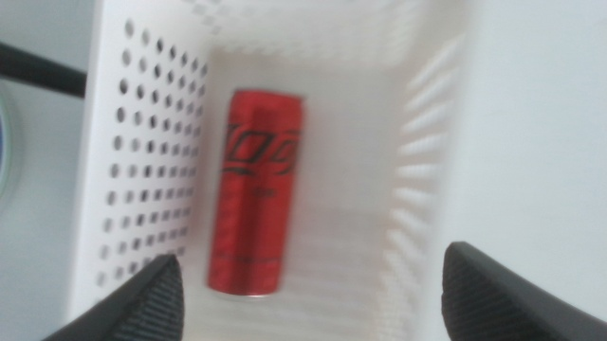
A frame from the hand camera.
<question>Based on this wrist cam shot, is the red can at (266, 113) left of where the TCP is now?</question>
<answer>Yes.</answer>
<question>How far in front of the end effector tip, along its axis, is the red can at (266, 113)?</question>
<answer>5.9 in forward.</answer>
